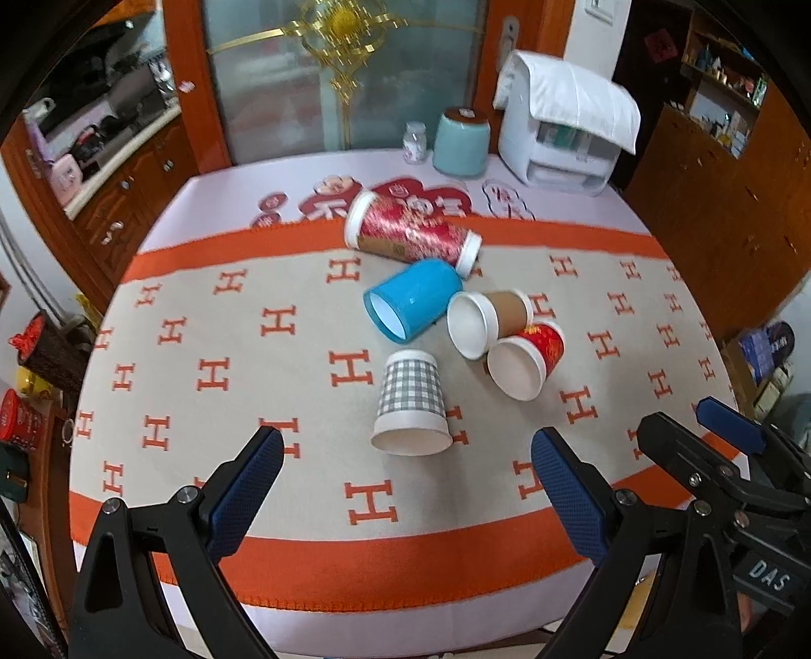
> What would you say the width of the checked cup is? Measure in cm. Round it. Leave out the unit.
6
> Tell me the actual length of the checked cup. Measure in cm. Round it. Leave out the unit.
11
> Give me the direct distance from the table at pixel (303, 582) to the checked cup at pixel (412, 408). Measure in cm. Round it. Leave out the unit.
21
